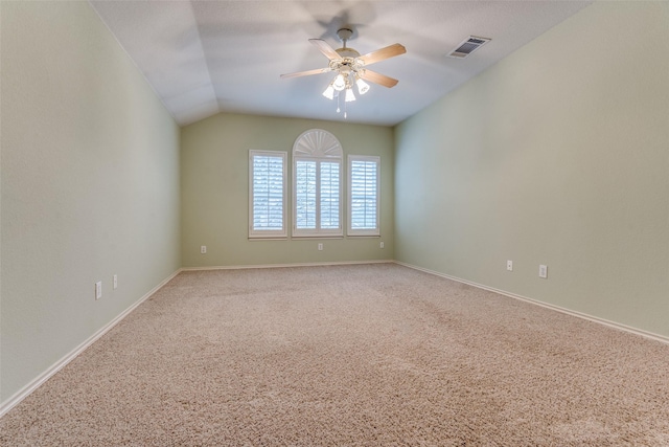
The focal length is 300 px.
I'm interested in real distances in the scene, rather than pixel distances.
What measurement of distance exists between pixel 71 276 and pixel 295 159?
12.8ft

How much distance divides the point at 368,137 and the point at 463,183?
2.30 metres

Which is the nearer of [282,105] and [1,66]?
[1,66]

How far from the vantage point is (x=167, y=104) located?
403cm

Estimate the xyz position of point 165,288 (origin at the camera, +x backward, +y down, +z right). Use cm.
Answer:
(-375, 80, -208)

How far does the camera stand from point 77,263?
197 cm

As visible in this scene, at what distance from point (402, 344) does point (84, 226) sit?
2.30 meters

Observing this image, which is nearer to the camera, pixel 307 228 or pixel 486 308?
pixel 486 308

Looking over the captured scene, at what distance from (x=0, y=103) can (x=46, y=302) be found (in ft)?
3.34

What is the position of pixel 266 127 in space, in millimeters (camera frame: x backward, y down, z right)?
(-5301, -1679, -1195)

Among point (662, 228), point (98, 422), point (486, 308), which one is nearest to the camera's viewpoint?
point (98, 422)

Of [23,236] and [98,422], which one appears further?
[23,236]

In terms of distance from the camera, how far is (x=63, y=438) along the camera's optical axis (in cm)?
117

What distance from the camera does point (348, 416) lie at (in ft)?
4.30

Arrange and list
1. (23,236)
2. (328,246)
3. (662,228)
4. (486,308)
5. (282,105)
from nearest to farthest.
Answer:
(23,236) < (662,228) < (486,308) < (282,105) < (328,246)

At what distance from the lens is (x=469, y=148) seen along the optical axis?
3916mm

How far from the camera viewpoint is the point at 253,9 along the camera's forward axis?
250cm

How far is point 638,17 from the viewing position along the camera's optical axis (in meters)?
2.22

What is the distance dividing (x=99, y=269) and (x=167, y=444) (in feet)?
5.43

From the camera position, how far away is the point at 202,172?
16.6ft

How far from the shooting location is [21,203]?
148 centimetres

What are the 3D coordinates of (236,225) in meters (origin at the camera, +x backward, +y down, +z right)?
(-5.19, 0.04, -1.67)

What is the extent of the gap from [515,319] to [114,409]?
279 cm
